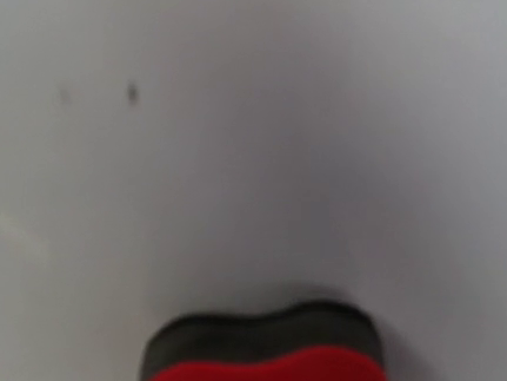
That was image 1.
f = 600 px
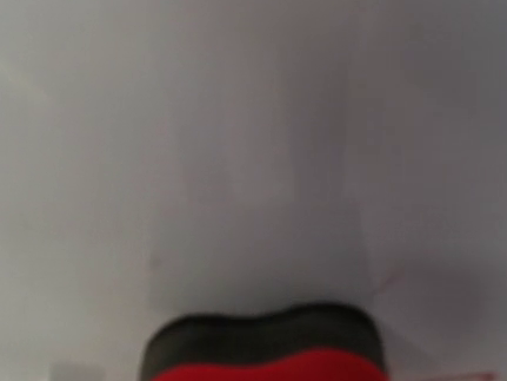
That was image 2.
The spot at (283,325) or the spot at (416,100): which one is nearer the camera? the spot at (416,100)
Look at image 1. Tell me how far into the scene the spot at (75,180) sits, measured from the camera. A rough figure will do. about 4 in
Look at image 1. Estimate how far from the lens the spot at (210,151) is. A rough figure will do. about 4 in
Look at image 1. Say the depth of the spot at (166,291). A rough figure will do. about 4 in
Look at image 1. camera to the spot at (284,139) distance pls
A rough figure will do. about 4 in
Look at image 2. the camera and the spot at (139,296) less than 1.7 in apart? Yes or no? no
